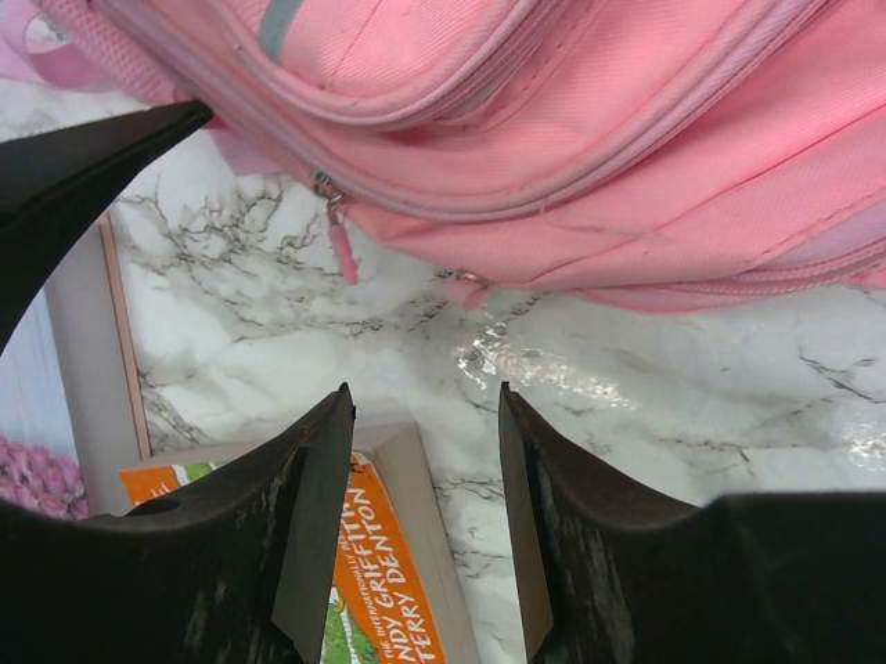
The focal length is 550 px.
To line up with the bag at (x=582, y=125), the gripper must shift right.
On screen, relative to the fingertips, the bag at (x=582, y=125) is higher.
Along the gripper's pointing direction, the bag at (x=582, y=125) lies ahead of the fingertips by 0.039 metres.
